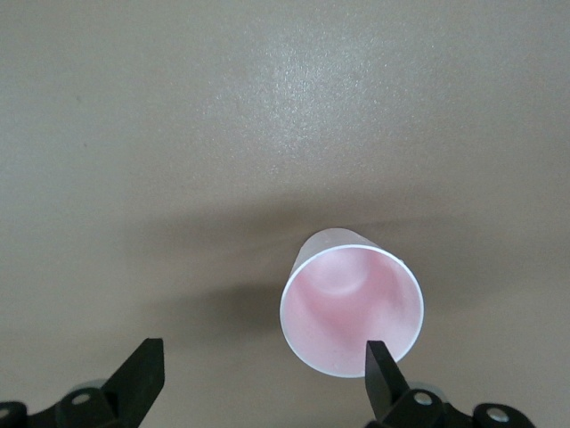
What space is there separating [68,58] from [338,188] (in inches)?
8.19

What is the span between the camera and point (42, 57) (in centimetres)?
23.5

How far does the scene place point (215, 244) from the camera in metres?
0.26

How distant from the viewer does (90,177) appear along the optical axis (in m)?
0.25

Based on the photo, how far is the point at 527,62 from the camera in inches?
9.15

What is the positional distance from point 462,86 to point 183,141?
0.20m

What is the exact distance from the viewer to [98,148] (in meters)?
0.25

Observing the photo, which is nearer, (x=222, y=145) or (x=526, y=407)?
(x=222, y=145)

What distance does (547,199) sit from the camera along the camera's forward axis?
25.0cm

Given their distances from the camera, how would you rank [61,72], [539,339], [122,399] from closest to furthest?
[122,399]
[61,72]
[539,339]

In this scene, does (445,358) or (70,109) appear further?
(445,358)

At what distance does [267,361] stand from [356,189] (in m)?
0.15

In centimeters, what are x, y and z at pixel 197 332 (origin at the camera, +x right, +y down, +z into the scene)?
(-7.2, 9.1, 27.3)

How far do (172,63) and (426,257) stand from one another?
0.752 feet

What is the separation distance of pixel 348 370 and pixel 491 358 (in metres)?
0.16

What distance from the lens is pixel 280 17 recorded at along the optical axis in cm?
22.9

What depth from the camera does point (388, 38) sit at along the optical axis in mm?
230

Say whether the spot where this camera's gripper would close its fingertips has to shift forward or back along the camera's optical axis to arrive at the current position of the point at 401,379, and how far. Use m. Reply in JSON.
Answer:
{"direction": "back", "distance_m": 0.047}

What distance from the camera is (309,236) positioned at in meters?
0.26

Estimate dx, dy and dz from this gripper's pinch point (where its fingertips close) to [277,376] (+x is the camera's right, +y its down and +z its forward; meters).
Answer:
(0.002, 0.067, 0.116)

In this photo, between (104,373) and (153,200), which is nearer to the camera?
(153,200)

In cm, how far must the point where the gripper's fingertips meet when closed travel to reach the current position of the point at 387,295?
9.7

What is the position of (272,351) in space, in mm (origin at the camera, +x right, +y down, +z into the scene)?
(-13, 107, 276)

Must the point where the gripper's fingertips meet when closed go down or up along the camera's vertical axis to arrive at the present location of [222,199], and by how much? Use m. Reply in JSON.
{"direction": "up", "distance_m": 0.076}

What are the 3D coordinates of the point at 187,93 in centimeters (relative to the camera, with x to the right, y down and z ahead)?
(-7.0, -8.6, 23.9)

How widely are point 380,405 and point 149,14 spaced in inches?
10.30

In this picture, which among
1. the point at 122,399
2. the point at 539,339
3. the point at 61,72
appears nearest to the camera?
the point at 122,399
